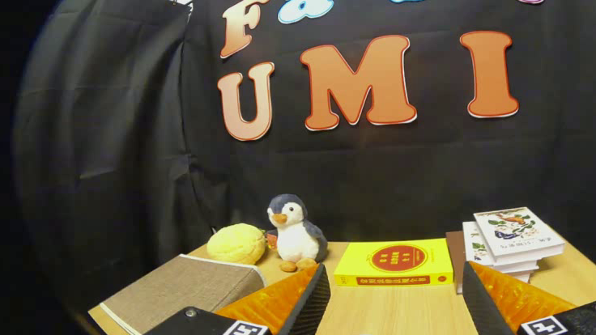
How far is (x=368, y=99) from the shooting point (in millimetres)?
767

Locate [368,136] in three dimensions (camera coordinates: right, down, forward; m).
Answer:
(0.214, -0.111, 0.794)

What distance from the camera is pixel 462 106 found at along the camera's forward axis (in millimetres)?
633

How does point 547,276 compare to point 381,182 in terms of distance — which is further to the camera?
point 381,182

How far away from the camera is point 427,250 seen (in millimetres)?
531

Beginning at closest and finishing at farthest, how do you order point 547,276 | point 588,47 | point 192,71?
point 547,276 → point 588,47 → point 192,71

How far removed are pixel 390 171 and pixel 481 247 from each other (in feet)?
1.334

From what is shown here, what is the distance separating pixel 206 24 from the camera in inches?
43.17

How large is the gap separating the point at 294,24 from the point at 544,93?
0.901m

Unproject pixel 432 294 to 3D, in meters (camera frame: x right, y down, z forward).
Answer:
(0.233, 0.290, 0.410)

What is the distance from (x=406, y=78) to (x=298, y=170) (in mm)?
508

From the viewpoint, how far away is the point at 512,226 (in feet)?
1.369

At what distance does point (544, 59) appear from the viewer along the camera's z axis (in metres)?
0.467

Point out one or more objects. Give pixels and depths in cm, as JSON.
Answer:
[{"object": "pale wooden table", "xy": [410, 318], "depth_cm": 36.2}]

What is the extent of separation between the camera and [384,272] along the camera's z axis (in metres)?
0.488

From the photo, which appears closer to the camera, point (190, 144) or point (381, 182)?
point (381, 182)

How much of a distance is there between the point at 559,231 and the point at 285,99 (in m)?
1.085

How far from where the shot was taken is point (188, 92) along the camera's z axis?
1161 millimetres
